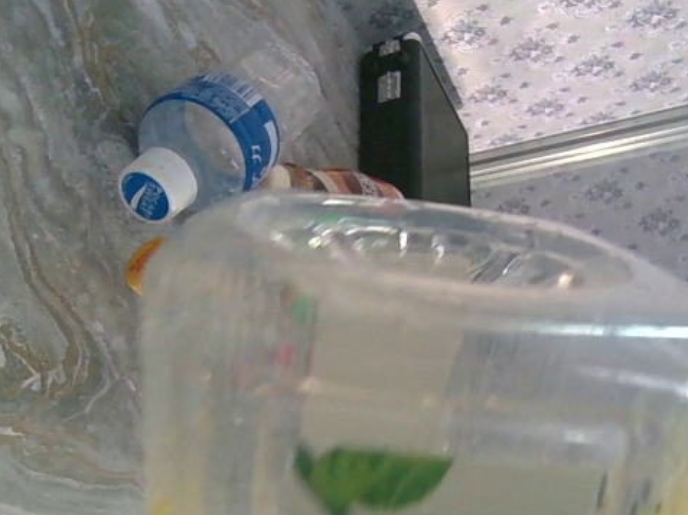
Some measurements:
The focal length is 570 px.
Which half of the photo would a careless crop have to discard to lose the blue-labelled bottle at 214,133, right or left?
left
Which half of the photo should I crop off to remove the blue-labelled bottle at 214,133, left or right?
left
